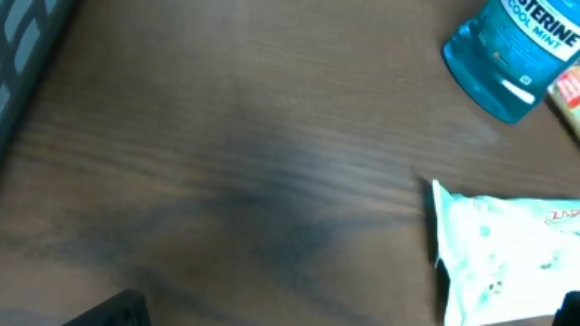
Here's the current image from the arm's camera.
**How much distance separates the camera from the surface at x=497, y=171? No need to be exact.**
~31 cm

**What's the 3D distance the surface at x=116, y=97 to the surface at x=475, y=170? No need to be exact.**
~22 cm

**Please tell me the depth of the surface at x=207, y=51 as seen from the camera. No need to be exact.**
~31 cm

